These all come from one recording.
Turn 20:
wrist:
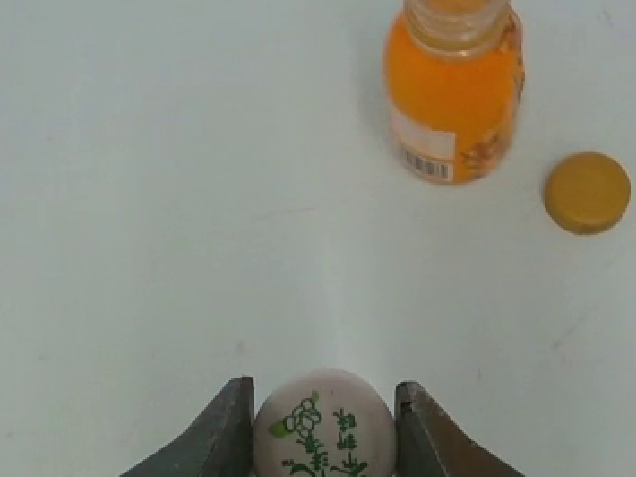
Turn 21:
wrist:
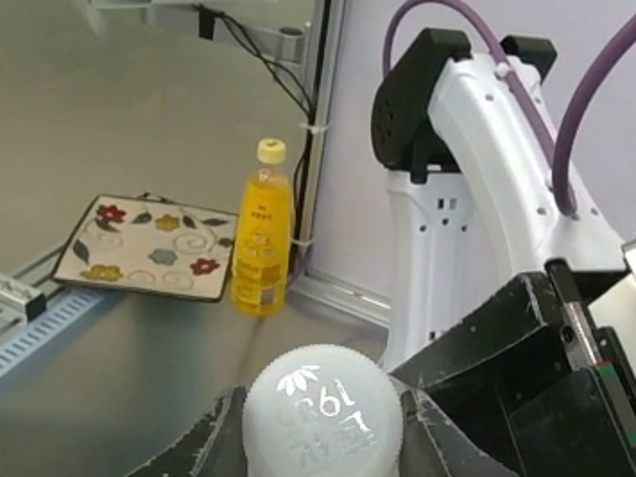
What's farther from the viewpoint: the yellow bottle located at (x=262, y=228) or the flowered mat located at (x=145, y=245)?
the flowered mat
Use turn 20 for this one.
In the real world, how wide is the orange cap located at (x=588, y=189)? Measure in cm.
4.0 centimetres
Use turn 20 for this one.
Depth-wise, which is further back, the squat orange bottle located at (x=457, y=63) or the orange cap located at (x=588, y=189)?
the orange cap
